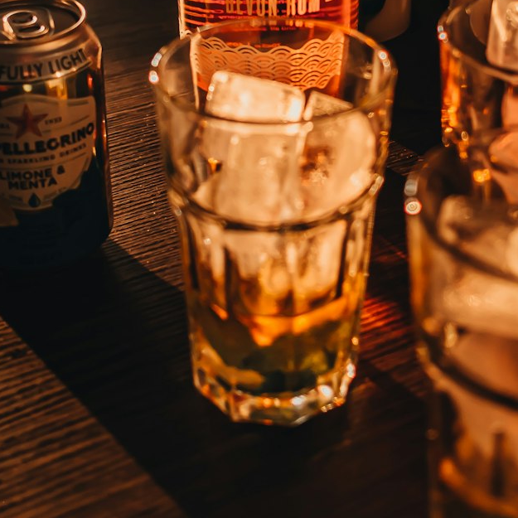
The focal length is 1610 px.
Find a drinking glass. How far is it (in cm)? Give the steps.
Location: (275, 203)
Edge pixels: (271, 21), (275, 420)
Size in pixels = sqrt((275 - 271)^2 + (420 - 21)^2) = 399 px
Physical size ≈ 15.6 cm
Distance = focal length * physical size / size in pixels = 1610 * 15.6 / 399 = 62.9 cm
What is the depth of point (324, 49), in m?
0.67
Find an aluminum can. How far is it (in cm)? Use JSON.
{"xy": [31, 129], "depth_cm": 67.7}
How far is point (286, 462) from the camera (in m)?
0.62
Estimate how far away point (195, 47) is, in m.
0.66
